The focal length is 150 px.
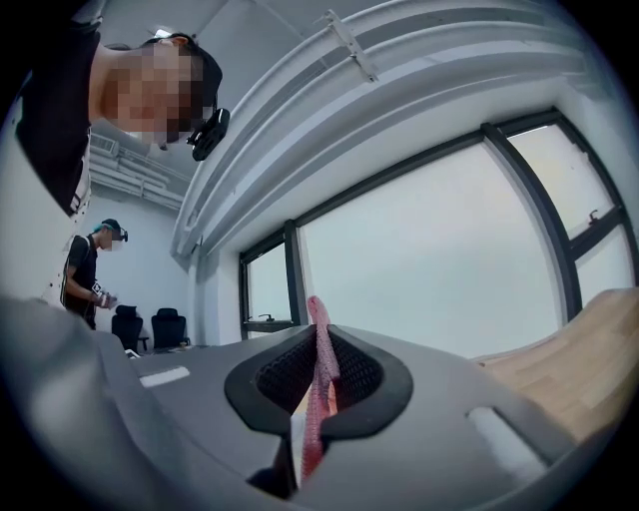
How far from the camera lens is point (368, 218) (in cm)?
97.1

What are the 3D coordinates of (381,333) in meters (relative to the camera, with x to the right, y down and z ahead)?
(0.359, 0.483, 0.779)

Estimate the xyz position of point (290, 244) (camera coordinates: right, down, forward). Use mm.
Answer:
(-248, -59, 1221)

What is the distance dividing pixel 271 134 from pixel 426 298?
1.269m

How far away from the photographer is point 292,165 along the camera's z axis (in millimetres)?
1001

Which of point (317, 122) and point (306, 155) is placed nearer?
point (317, 122)

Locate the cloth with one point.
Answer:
[319,384]

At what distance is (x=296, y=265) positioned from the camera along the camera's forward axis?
1156mm

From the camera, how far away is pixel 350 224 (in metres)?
1.045

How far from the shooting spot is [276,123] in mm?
678

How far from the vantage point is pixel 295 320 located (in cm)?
102.5

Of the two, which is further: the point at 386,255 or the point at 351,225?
the point at 351,225

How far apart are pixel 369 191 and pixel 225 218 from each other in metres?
1.420

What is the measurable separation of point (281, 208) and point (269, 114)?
2.092 feet

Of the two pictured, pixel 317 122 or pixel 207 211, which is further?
pixel 207 211

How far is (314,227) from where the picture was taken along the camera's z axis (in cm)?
124.5

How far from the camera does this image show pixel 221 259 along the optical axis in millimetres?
1545

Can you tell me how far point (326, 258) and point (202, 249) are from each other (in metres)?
1.967
